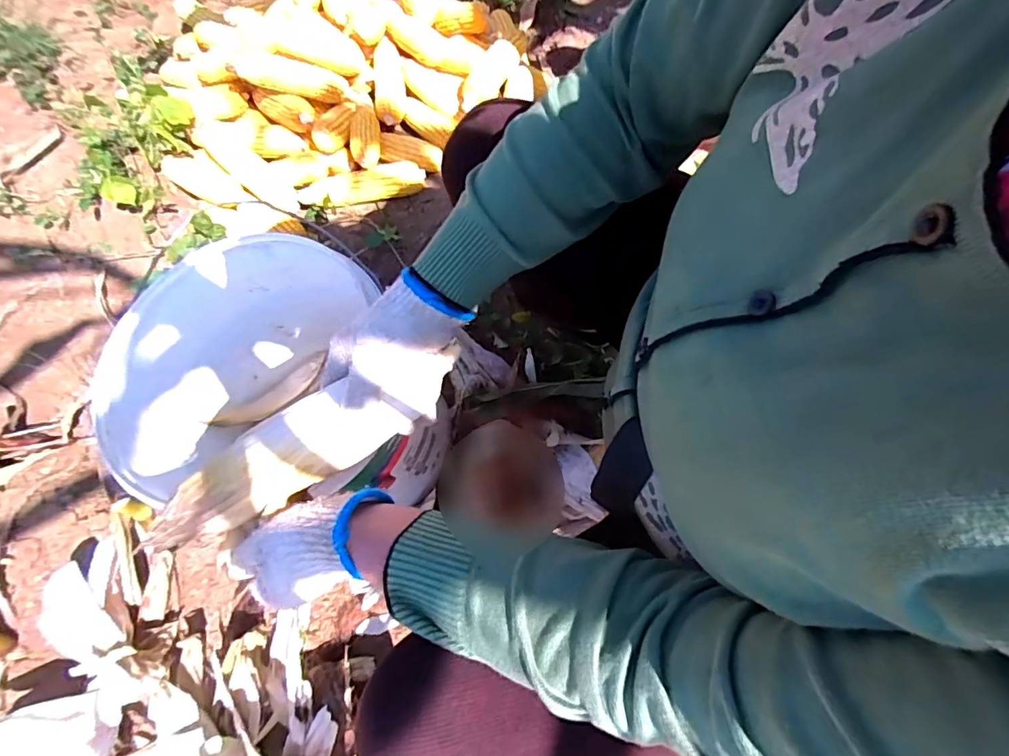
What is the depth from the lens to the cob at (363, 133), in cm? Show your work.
Edge pixels: (365, 105), (365, 169)
True size parallel to the image plane ≈ 11.2 cm
Apparent size = 169 - 105 = 64 px
Focal length ≈ 500 px
Distance from the camera = focal length · true size / apparent size = 500 · 11.2 / 64 = 87.5 cm
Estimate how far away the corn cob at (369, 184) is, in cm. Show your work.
Edge pixels: (327, 192), (426, 175)
True size parallel to the image plane ≈ 17.7 cm
Apparent size = √((426 - 327)² + (192 - 175)²) = 100 px
Distance from the camera = focal length · true size / apparent size = 500 · 17.7 / 100 = 88.5 cm
